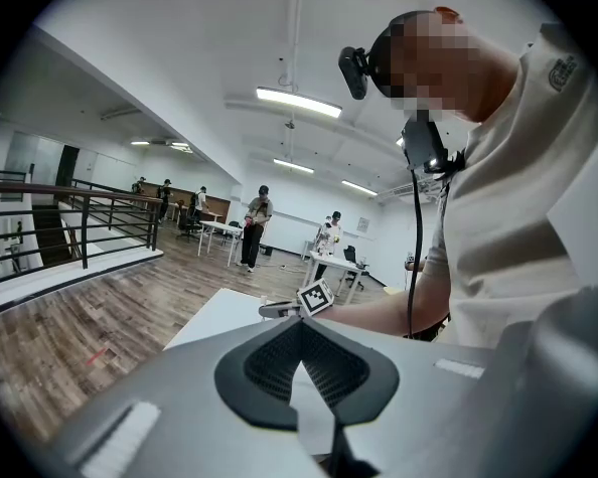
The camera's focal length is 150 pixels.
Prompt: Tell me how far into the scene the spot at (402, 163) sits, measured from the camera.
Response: 2.93 meters

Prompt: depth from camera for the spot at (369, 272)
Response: 5.44 meters

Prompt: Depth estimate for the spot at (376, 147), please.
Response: 2.87 meters

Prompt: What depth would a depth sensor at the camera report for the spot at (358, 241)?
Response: 5.70 meters

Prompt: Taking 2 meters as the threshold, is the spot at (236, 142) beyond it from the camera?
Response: Yep

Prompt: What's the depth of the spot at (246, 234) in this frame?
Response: 3.01 meters

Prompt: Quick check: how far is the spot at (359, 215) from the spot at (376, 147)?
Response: 3.02 meters

